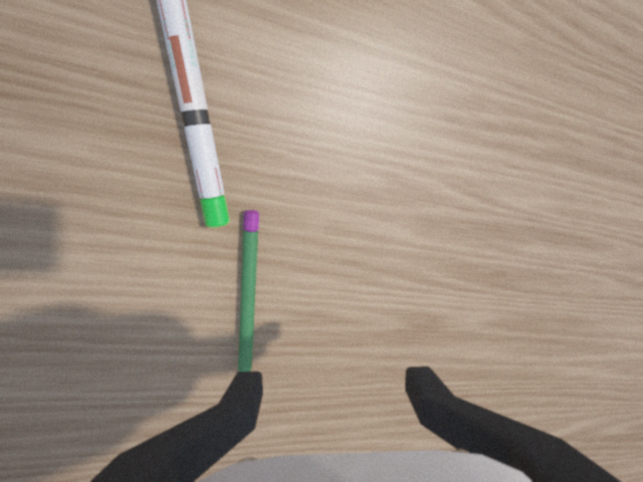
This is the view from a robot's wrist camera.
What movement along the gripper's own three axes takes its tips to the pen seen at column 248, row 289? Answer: 1.5 inches to the left, 0.5 inches up, 2.2 inches forward
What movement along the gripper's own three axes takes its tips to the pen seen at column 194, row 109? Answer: 2.1 inches to the left, 3.6 inches up, 1.7 inches forward
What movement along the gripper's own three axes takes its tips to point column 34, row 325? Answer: 5.0 inches to the left, 0.1 inches up, 1.6 inches forward
